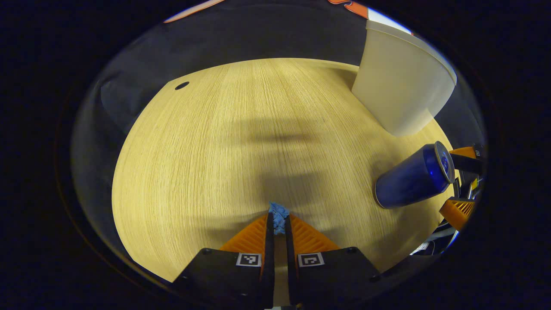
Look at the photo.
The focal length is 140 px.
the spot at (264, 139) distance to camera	7 in.
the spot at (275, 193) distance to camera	6 in.
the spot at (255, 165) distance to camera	7 in.
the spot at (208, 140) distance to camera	7 in.
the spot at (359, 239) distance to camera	5 in.
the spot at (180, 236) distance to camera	5 in.
